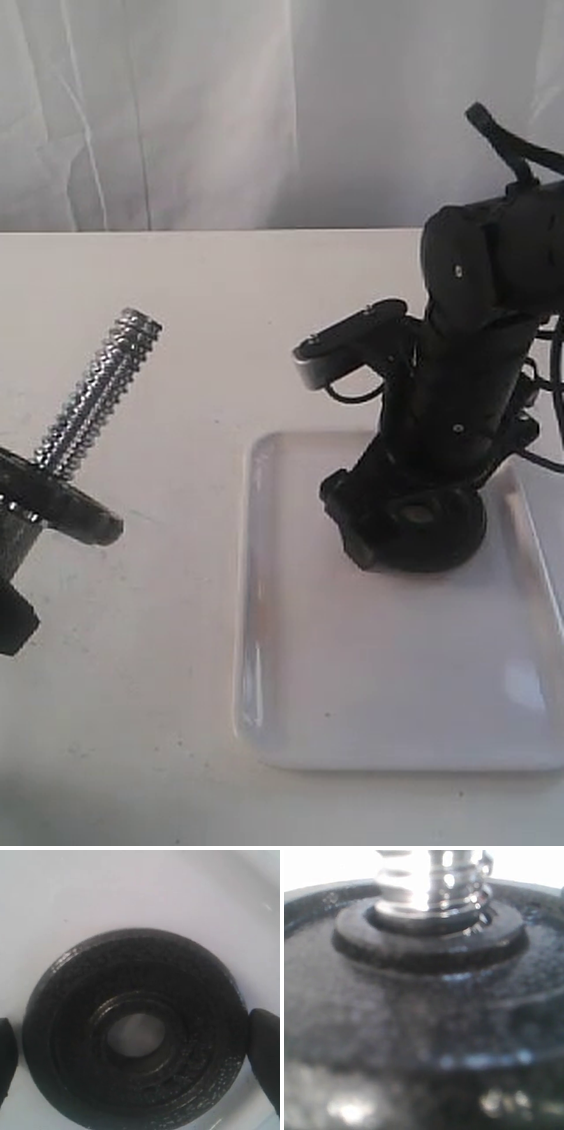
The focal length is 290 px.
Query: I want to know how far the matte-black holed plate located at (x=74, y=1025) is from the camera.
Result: Close to 10.2 centimeters.
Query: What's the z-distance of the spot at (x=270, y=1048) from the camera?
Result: That's 9.7 centimeters.
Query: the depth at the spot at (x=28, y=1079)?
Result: Looks like 12.1 centimeters.
